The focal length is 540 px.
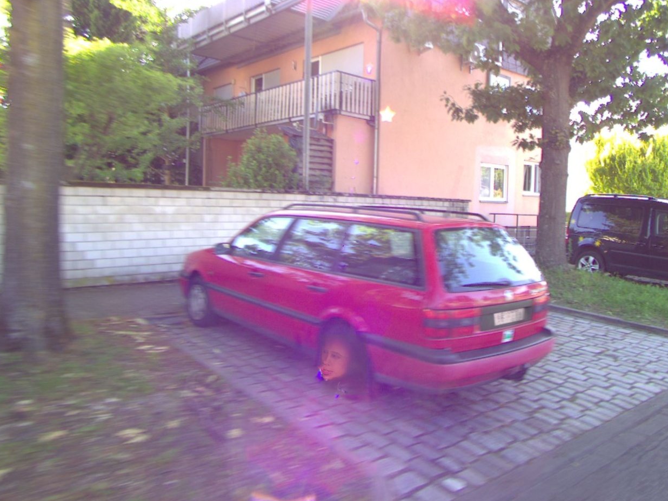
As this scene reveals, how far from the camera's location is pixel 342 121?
1446 cm

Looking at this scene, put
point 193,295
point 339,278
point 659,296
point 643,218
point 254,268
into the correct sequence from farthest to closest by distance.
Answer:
point 643,218, point 659,296, point 193,295, point 254,268, point 339,278

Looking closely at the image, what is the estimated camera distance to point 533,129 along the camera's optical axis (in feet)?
36.6

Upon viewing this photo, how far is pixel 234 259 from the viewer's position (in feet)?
18.4

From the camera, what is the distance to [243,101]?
732 inches

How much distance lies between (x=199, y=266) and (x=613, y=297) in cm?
625

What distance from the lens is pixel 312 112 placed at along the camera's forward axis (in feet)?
49.3

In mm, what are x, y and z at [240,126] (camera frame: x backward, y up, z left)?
(-18037, 4060, 3150)

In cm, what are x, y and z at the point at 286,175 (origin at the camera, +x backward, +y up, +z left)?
(-1336, 181, 118)

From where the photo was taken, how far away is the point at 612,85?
9.99m

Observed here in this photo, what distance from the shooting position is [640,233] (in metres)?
10.8

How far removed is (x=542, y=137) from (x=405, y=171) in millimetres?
6532

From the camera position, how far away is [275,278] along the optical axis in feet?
16.4

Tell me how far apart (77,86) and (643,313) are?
896 cm

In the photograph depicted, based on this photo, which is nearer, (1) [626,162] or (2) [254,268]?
(2) [254,268]

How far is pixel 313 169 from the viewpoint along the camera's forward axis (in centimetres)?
1411

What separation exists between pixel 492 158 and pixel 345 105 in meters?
6.95

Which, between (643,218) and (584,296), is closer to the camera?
(584,296)

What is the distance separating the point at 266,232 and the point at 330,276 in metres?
1.17

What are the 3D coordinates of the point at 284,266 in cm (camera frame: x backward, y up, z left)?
(-493, -14, 45)

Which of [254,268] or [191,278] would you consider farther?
[191,278]

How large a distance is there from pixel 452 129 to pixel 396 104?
265 cm

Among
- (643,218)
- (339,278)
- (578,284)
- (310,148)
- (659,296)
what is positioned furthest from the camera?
(310,148)
